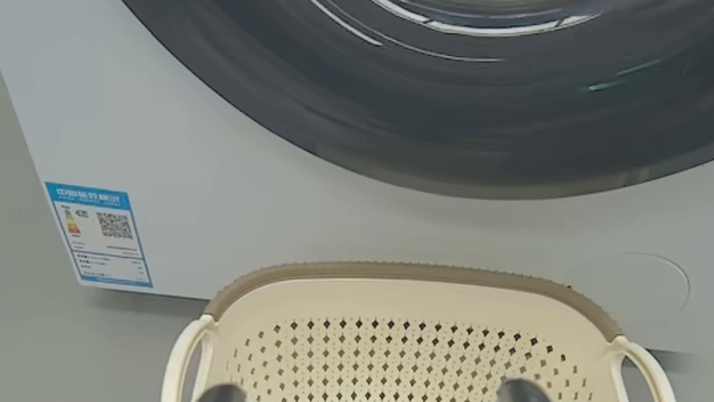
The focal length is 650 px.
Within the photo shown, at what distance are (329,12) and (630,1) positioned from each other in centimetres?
15.1

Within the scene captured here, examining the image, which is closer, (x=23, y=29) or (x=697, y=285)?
(x=23, y=29)

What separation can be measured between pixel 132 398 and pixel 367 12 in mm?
337

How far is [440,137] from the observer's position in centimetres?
36.9

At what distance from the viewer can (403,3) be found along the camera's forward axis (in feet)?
1.178

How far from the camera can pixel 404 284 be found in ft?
1.403

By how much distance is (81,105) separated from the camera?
1.427 ft

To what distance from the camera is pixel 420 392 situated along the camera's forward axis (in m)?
0.477

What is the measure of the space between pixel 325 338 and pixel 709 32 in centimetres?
29.0

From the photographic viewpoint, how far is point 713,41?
0.329m

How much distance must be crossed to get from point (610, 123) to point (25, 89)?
357mm

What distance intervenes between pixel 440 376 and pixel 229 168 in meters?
0.211

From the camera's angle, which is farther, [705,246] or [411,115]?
[705,246]

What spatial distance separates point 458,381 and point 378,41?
9.98 inches

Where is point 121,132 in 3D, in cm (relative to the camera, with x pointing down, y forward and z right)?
(-4.4, 44.4, -15.6)

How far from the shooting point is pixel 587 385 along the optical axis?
1.356 feet

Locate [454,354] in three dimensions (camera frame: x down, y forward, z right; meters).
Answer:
(0.111, 0.460, 0.069)

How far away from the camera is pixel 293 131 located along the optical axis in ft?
1.240

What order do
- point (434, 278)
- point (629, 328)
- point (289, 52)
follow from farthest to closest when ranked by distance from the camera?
point (629, 328) → point (434, 278) → point (289, 52)

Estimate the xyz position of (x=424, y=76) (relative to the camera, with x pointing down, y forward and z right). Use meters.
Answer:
(-0.064, 0.357, 0.036)

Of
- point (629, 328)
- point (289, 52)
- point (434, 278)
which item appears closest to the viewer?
point (289, 52)

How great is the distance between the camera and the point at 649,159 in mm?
359

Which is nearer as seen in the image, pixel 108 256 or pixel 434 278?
pixel 434 278
